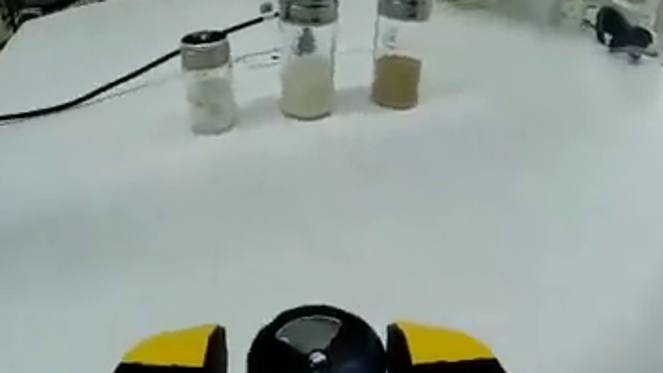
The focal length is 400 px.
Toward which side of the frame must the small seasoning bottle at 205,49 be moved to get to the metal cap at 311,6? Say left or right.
right
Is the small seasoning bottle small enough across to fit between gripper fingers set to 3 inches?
Yes.
